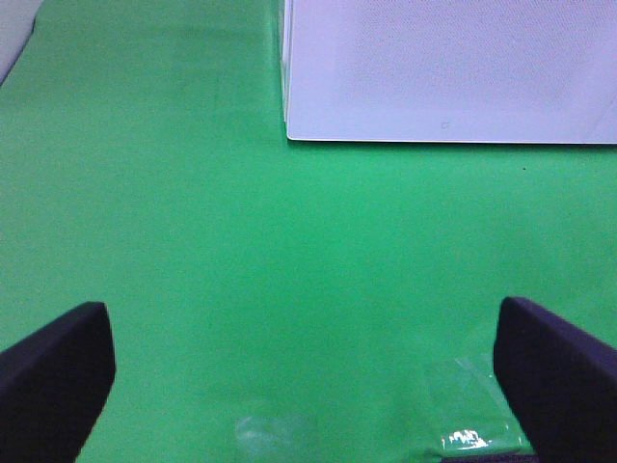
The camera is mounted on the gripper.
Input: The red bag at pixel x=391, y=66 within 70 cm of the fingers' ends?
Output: This image doesn't seem to have a red bag in it.
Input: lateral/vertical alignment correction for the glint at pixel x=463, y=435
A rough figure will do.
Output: Right: 12 cm, down: 21 cm
